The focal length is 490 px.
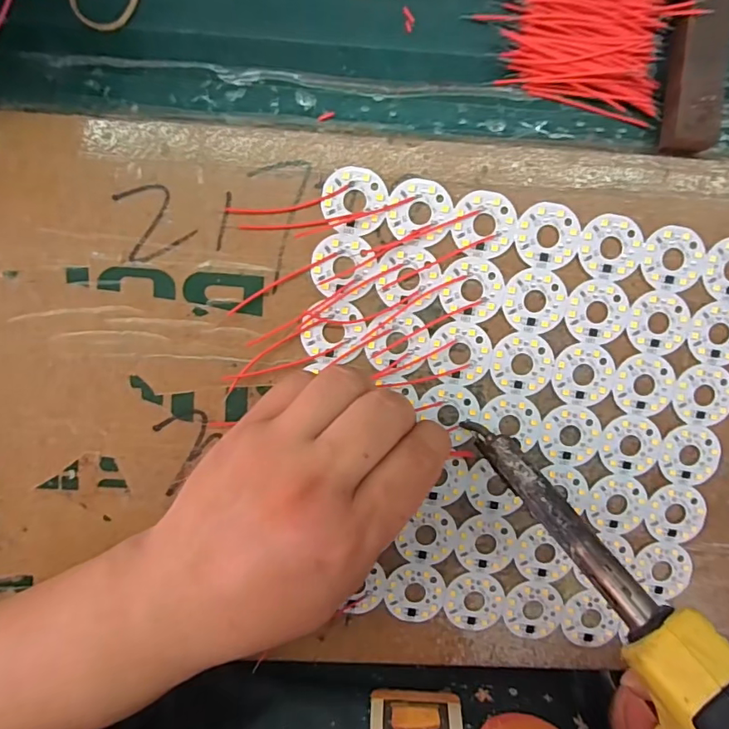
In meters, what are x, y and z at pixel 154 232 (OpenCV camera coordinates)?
(-0.097, -0.061, 0.233)

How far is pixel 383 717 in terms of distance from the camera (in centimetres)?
23.0

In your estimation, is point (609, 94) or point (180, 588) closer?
point (180, 588)

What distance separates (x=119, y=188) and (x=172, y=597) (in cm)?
17.8

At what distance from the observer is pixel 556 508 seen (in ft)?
0.629

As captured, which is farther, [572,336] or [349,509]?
[572,336]

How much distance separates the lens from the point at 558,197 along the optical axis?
0.751 ft

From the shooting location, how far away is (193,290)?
9.29 inches

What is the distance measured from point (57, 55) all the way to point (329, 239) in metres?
0.148

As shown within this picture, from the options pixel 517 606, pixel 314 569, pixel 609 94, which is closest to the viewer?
pixel 314 569

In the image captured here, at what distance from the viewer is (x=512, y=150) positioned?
0.750 feet

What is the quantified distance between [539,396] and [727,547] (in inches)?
5.07

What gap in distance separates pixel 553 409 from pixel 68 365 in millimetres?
234

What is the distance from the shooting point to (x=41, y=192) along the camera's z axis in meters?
0.233

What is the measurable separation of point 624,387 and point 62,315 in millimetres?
270

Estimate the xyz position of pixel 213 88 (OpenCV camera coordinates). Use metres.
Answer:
(-0.069, -0.127, 0.231)

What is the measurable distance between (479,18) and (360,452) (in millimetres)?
202

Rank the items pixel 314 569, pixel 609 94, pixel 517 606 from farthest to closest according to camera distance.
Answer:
pixel 517 606 > pixel 609 94 > pixel 314 569

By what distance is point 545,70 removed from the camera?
222 mm

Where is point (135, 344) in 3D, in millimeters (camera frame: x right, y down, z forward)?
(-108, -9, 238)

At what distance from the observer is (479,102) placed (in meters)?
0.229

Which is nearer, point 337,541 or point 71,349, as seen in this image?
point 337,541

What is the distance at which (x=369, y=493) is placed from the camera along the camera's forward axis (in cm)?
17.2
